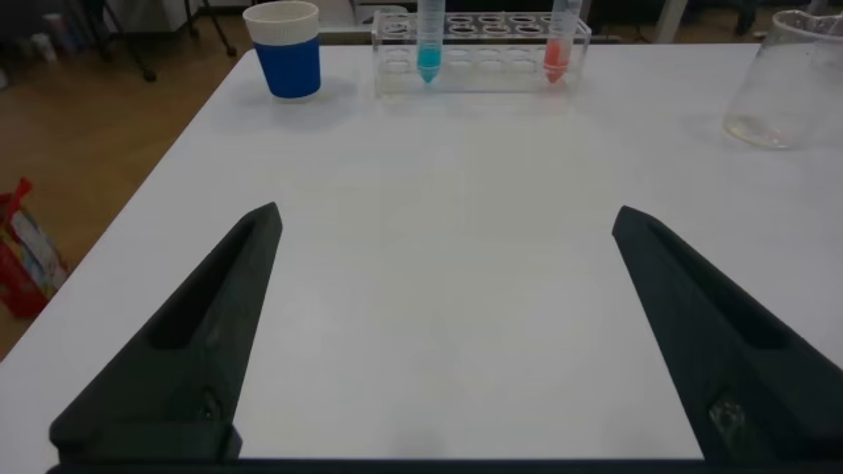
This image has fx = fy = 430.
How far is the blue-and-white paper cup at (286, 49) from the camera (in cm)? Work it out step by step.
Physical size ~ 6.4 cm
Opposite edges: (256, 51), (318, 48)
Size in pixels = sqrt((318 - 256)**2 + (51 - 48)**2) = 62 px
Distance from the camera = focal length * physical size / size in pixels = 430 * 6.4 / 62 = 44.4 cm
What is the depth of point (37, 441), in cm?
21.7
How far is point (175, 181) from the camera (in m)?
0.377
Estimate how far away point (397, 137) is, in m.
0.429
